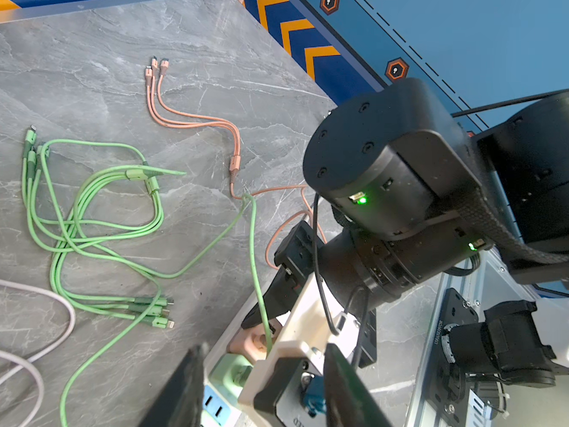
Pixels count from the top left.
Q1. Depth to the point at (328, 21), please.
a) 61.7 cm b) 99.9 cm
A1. a

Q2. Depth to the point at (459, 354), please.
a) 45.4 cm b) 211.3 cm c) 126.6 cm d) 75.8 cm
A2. a

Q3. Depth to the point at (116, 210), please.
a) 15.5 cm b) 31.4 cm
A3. b

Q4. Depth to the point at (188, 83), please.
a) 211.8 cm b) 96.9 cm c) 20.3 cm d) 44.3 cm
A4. d

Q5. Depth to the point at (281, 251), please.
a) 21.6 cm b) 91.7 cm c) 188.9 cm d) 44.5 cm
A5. a

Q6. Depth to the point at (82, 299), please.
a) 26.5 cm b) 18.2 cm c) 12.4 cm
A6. a

